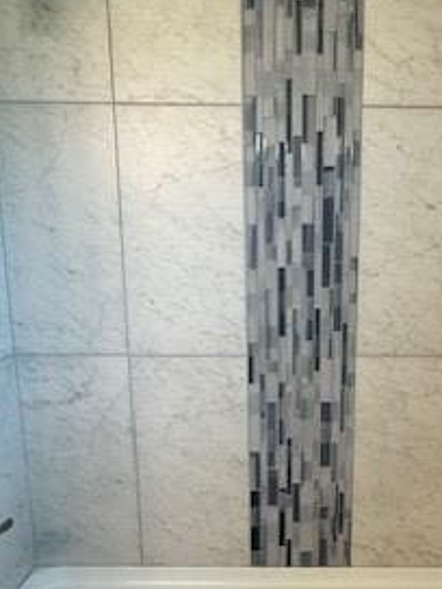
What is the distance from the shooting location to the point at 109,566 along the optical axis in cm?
140

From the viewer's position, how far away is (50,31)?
1311 mm

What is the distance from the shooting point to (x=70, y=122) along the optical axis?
1318mm

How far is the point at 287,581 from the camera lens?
1.31 m

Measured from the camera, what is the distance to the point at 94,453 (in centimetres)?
138

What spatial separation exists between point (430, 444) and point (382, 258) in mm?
456

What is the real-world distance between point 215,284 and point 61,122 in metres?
0.46

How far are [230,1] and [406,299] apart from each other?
2.37ft

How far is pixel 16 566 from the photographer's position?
1.35 meters

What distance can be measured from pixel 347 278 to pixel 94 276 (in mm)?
566

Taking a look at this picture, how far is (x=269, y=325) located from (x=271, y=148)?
384 millimetres

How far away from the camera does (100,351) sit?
135 centimetres

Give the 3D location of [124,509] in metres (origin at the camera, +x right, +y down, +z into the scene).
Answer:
(-0.22, 0.53, 1.38)

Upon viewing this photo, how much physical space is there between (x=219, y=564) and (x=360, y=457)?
1.46 feet

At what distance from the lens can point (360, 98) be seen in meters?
1.23

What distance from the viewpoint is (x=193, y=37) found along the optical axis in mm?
1270

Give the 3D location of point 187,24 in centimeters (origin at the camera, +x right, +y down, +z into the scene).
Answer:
(-5, -54, 127)

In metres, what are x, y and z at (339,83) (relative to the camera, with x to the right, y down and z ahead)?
(0.26, -0.44, 1.23)
